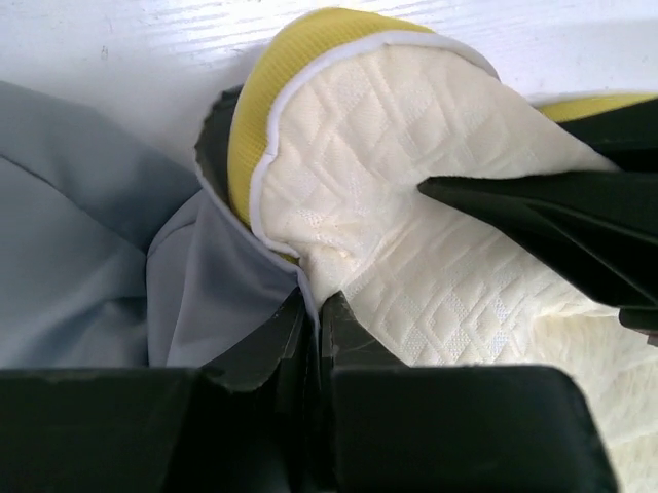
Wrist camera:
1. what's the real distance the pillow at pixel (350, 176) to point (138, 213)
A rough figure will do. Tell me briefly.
Just about 111 mm.
